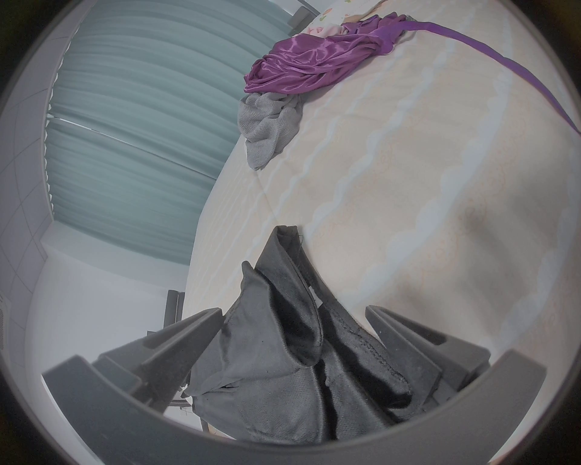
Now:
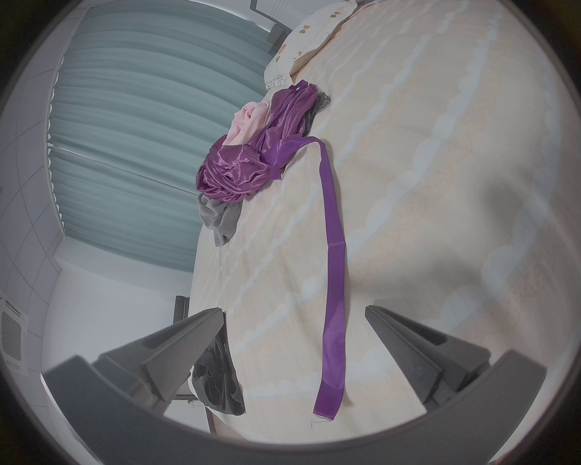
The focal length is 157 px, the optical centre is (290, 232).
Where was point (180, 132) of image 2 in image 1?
[190, 103]
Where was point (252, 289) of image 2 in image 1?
[407, 122]
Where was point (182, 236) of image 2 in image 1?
[180, 223]
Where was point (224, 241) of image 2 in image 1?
[273, 153]
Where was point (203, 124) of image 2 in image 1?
[216, 97]
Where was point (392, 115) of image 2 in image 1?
out of view
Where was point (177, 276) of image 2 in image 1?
[171, 268]
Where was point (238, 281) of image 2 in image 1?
[344, 150]
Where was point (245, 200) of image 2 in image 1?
[309, 103]
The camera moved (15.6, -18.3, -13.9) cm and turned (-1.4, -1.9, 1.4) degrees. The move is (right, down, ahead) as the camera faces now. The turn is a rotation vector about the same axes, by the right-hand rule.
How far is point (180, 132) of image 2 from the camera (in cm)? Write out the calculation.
In image 1: (190, 103)
Lens distortion: too large to triangulate
Depth by eye ≈ 109.1 cm
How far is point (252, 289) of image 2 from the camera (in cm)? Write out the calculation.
In image 1: (407, 122)
Lens distortion: too large to triangulate
Depth by eye ≈ 22.8 cm
